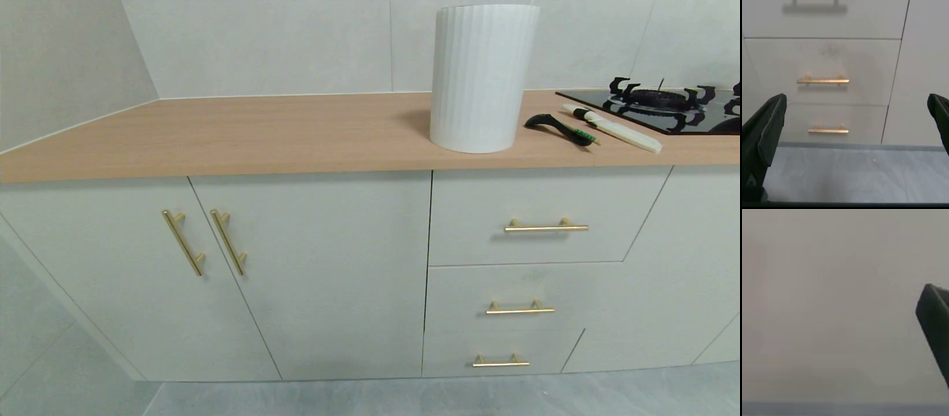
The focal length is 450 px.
Work out whether point (756, 312) or point (896, 345) is the more distant one. point (896, 345)
Determine whether point (927, 396) is positioned at a distance of less than 60 inches from the camera. Answer yes or no. yes
Is point (922, 210) nearer the camera than point (789, 365) is? Answer yes or no. yes
quick check: point (754, 305) or point (787, 376) closer to cam? point (754, 305)
how far away is point (896, 345) from point (756, 312)
Round it. 9 inches
